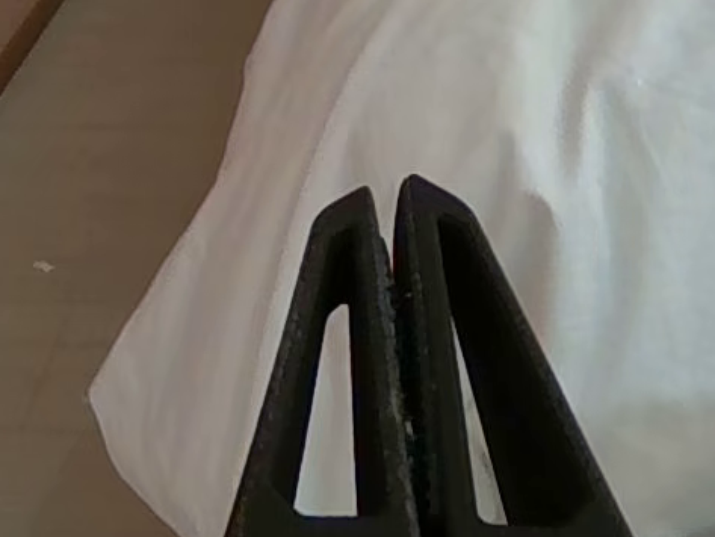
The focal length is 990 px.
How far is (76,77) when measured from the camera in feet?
5.135

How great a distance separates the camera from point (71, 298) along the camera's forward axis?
1148 millimetres

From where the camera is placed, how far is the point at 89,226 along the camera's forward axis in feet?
4.110

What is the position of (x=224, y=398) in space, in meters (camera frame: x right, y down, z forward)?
(-0.059, 0.058, 0.436)

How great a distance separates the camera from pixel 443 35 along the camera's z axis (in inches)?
15.70

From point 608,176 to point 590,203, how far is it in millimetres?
12

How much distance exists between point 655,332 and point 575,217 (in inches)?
1.87

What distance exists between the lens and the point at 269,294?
0.419 meters

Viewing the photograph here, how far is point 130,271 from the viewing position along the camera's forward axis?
46.42 inches

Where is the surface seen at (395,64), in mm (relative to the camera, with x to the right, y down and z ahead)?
(16, -83, 404)

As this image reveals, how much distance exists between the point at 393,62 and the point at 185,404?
190 millimetres

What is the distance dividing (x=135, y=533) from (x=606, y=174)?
0.669 m

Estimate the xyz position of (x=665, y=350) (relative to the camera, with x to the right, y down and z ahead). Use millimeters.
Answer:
(105, 28, 342)

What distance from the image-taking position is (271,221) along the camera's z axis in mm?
433

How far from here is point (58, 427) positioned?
39.01 inches

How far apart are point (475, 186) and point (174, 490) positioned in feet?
0.727

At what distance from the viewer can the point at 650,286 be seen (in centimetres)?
34.3
